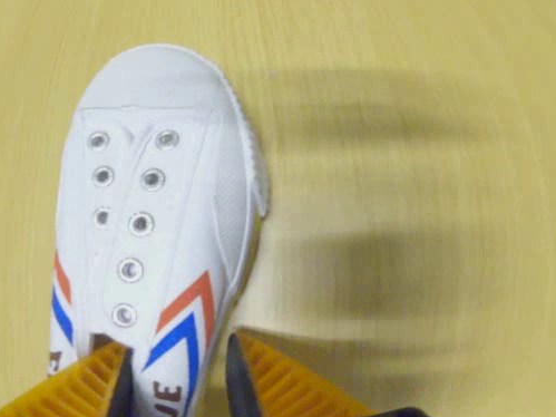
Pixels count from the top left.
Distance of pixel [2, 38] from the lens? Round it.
It's about 21 cm away.
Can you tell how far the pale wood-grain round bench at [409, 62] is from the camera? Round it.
The pale wood-grain round bench at [409, 62] sits about 18 cm away.
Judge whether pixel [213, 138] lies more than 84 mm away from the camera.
Yes.
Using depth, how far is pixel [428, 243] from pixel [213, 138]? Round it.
Looks like 11 cm.
